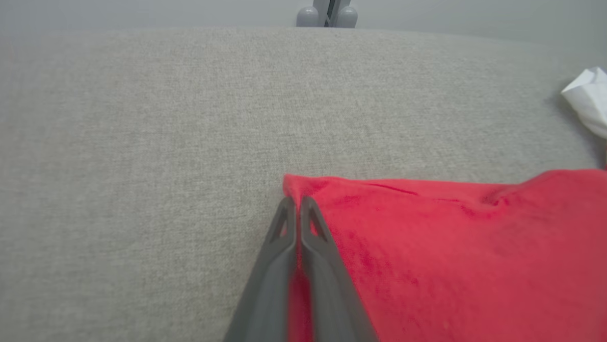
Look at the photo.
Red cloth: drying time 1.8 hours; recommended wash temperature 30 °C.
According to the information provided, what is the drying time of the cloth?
1.8 hours
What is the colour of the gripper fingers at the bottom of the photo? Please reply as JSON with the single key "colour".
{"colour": "grey"}
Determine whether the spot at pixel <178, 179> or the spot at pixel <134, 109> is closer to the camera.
The spot at pixel <178, 179>.
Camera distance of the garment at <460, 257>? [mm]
106 millimetres.
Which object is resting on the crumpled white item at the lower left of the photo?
The crumpled white item is at the right edge of the photo, not at the lower left.
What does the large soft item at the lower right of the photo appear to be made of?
Fabric
